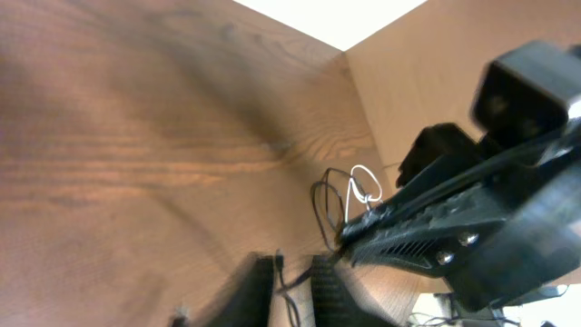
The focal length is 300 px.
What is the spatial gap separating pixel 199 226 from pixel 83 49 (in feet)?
0.79

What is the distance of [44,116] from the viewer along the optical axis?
0.915ft

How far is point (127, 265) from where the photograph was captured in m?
0.30

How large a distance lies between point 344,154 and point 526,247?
24.17 inches

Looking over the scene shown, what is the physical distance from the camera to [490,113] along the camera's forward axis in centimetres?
15.2

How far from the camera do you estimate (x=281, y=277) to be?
460 millimetres

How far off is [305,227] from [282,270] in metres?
0.10

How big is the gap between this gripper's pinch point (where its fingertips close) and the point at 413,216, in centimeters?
7.4

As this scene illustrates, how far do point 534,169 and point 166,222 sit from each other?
13.32 inches

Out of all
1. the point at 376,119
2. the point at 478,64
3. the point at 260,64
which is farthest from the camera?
the point at 376,119

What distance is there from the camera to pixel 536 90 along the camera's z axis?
12.1 centimetres

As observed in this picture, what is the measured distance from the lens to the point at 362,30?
897mm

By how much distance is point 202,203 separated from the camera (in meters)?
0.39

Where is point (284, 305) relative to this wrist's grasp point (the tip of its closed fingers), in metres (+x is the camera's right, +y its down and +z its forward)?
(-0.012, 0.180, 0.350)

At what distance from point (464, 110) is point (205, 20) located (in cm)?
68.8

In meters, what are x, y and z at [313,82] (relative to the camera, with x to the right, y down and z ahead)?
(0.052, -0.206, 0.742)

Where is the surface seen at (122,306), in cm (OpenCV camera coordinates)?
(-16.5, 13.8, 28.2)

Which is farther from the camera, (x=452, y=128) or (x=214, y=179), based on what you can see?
(x=214, y=179)

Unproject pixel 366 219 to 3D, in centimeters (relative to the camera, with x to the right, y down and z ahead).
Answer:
(3.5, 2.6, 14.1)

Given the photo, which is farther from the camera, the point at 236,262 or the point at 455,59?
the point at 455,59

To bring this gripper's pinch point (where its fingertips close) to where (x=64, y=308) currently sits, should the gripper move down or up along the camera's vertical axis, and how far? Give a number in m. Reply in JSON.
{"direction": "down", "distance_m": 0.090}

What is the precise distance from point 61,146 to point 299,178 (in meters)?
0.38

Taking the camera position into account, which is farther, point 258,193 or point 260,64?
point 260,64

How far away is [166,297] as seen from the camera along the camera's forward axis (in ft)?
1.04

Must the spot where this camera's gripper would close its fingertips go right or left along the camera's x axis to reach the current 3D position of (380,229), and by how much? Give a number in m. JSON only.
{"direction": "right", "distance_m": 0.042}

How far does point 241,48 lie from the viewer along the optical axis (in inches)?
21.64

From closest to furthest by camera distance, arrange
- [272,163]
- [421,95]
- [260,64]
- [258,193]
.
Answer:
[258,193], [272,163], [260,64], [421,95]
